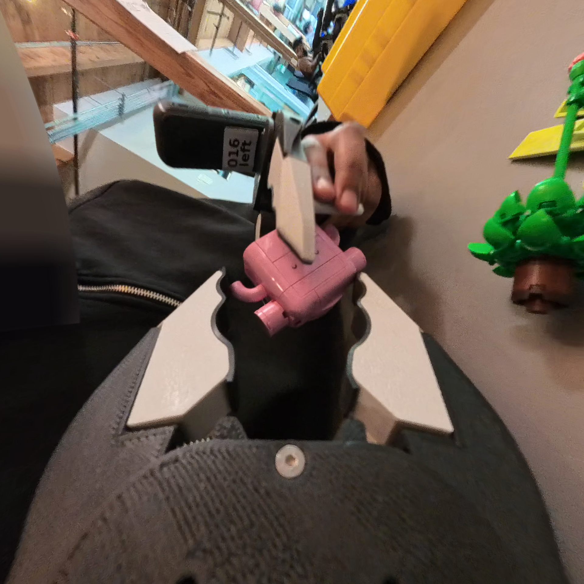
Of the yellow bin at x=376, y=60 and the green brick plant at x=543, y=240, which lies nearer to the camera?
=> the green brick plant
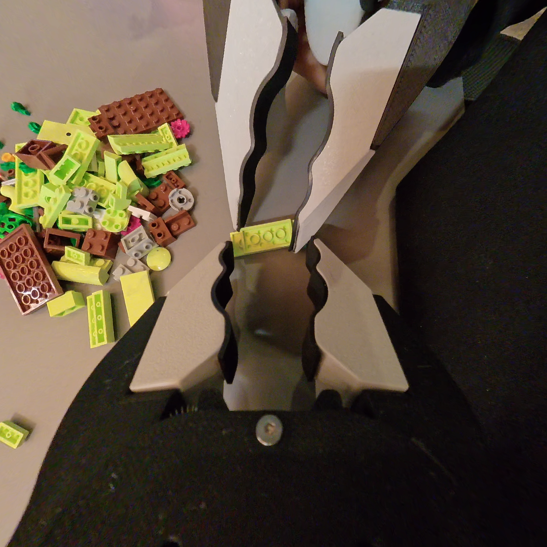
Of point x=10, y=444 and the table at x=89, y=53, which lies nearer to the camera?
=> point x=10, y=444
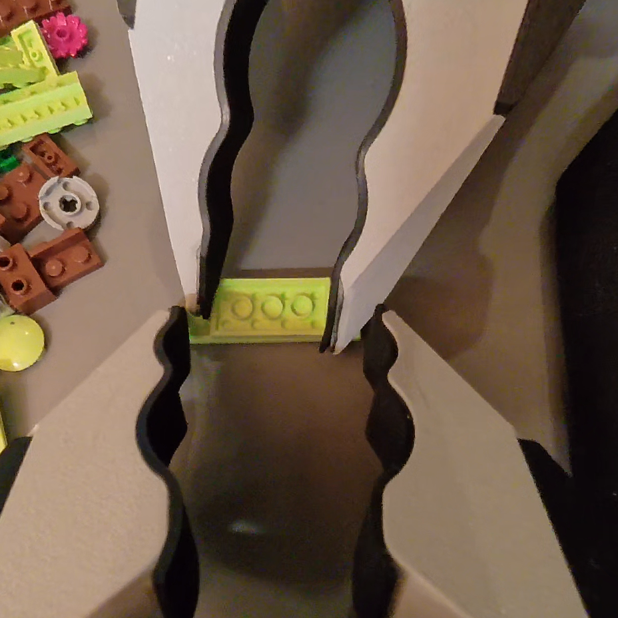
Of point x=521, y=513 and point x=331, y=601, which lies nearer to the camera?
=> point x=521, y=513
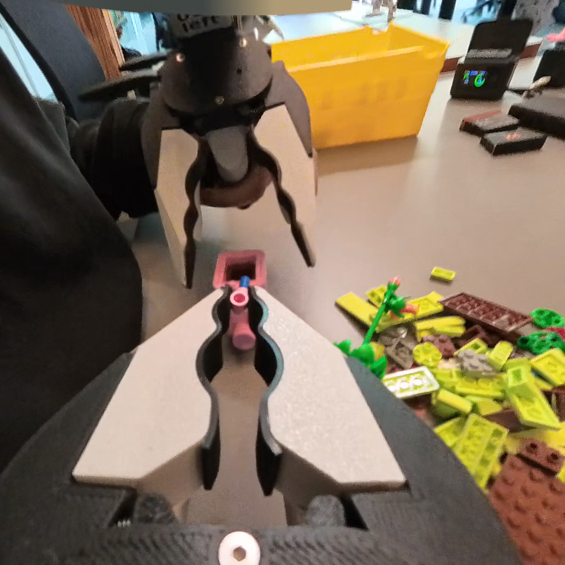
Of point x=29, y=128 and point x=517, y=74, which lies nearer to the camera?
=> point x=29, y=128
